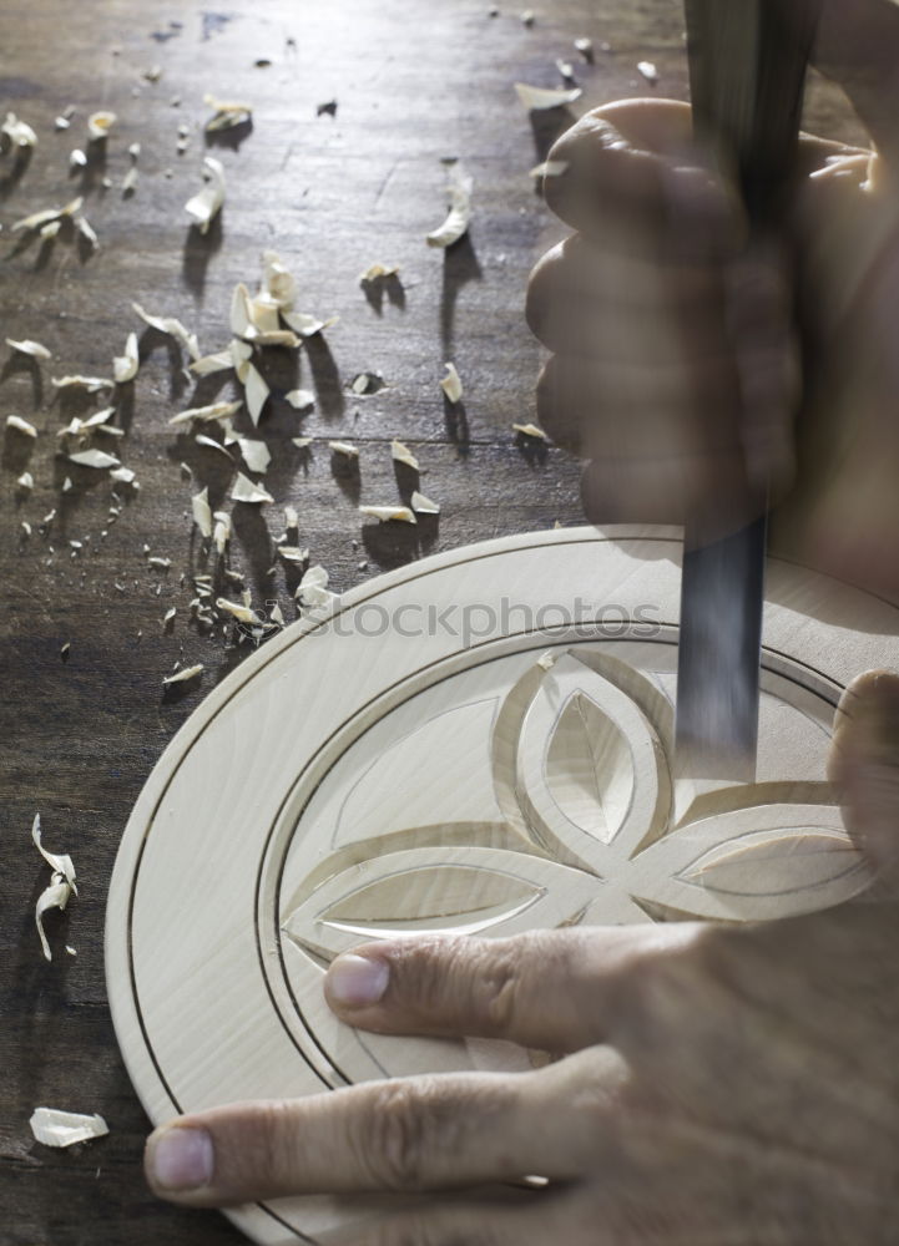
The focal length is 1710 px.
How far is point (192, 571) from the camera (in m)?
0.32
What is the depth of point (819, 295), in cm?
28.9
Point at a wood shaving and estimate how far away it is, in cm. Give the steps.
Position in the image: (455, 207)
Edges: (445, 246), (460, 162)
Size in the image = √((460 - 445)² + (246 - 162)²) = 85 px
Physical size ≈ 1.9 cm
Distance = focal length · physical size / size in the image = 1710 · 1.9 / 85 = 38.2 cm
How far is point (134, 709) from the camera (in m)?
0.30
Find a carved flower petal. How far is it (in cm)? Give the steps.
Position in the image: (439, 897)
Edges: (287, 917), (599, 880)
Size in the image = √((599 - 287)² + (917 - 880)²) = 314 px
Physical size ≈ 4.9 cm
Distance = focal length · physical size / size in the image = 1710 · 4.9 / 314 = 26.7 cm
